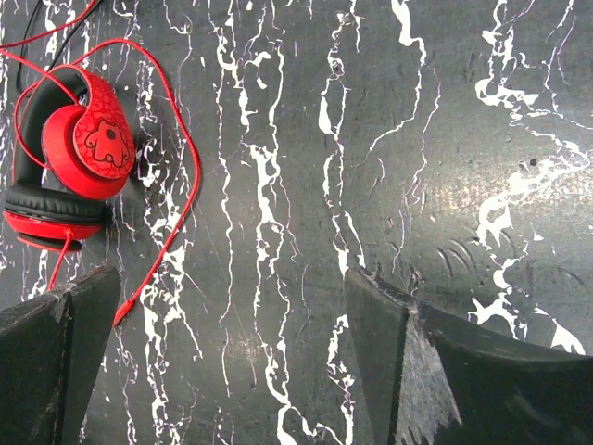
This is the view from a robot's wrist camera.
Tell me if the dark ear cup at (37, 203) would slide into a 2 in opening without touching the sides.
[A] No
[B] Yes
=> [B]
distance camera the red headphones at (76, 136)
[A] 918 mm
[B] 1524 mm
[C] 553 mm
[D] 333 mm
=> [D]
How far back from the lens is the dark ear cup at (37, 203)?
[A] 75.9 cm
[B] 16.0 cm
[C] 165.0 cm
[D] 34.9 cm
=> [D]
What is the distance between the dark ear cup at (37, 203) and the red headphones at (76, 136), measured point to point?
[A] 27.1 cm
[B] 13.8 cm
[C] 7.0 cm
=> [C]
